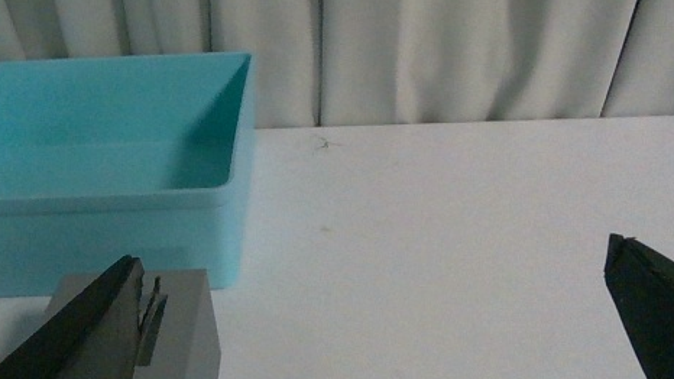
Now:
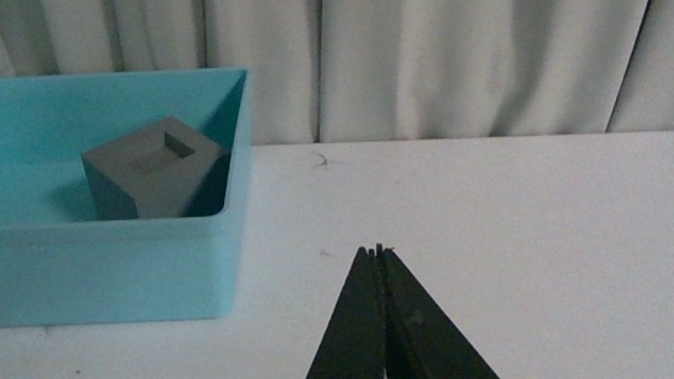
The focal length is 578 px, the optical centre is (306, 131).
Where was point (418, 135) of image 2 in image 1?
[417, 119]
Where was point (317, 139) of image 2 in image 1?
[318, 123]
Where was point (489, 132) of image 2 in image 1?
[486, 116]
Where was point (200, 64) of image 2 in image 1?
[205, 48]
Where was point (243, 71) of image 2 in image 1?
[247, 55]
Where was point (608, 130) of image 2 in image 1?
[602, 115]
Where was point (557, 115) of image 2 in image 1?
[552, 100]
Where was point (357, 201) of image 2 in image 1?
[357, 181]
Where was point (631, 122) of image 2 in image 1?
[625, 107]
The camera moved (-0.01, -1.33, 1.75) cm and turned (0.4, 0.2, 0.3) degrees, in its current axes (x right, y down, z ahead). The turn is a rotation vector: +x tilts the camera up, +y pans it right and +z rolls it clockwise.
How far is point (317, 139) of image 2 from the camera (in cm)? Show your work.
In image 1: (318, 123)
Lens distortion: small
Without the rotation = (318, 123) rotated by (-0.4, -0.2, -0.3) degrees = (316, 127)
Disparity in y = 127 − 139 = -12 px
Pixels from centre = 127 − 131 = -4 px
Depth = (focal length × move down − pixels from centre × move ahead) / disparity = (578 × (-1.33) − (-4) × 1.75) / (-12) = (-768.74 − (-7)) / (-12) = -761.74 / (-12) = 63.5 cm
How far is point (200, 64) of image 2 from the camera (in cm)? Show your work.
In image 1: (205, 48)
Lens distortion: small
Without the rotation = (205, 48) rotated by (-0.4, -0.2, -0.3) degrees = (203, 53)
Disparity in y = 53 − 64 = -11 px
Pixels from centre = 53 − 131 = -78 px
Depth = (focal length × move down − pixels from centre × move ahead) / disparity = (578 × (-1.33) − (-78) × 1.75) / (-11) = (-768.74 − (-136.5)) / (-11) = -632.24 / (-11) = 57.5 cm
